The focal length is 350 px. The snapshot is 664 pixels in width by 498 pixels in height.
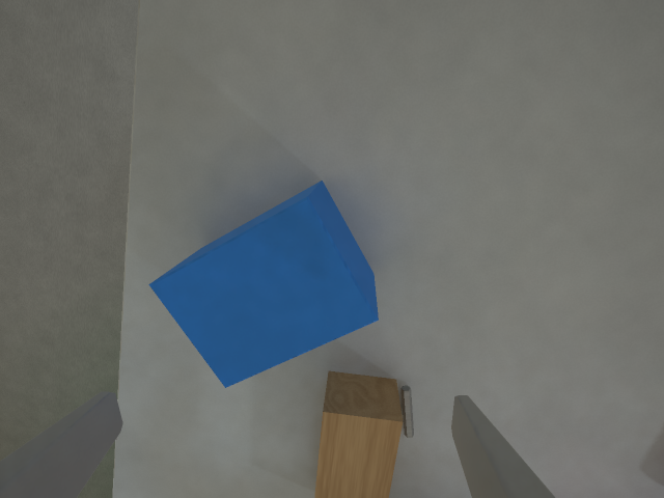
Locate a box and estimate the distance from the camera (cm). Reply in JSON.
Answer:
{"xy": [272, 287], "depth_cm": 12.8}

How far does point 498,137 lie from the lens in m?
0.151

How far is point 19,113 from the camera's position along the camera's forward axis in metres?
0.842

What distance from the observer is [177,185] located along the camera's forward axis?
169mm

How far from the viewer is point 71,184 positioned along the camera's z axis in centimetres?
88.7

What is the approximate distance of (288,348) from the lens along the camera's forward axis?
13.6 cm

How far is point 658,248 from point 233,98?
20.5 cm

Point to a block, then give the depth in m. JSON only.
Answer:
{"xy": [358, 437], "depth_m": 0.169}

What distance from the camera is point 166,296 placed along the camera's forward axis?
13.3cm

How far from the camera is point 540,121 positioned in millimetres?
148

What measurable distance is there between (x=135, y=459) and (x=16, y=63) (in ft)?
3.321

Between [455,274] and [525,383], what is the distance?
0.075 m

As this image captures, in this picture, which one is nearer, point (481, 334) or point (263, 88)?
point (263, 88)

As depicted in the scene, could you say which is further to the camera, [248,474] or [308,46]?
[248,474]

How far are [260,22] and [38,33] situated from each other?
97.9 cm

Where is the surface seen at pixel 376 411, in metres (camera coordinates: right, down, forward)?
(0.021, 0.079, 0.169)

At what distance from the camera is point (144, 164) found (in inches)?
6.57

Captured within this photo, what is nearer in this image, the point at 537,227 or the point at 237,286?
the point at 237,286

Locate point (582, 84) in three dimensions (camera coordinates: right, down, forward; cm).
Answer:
(10.3, -6.7, 14.2)
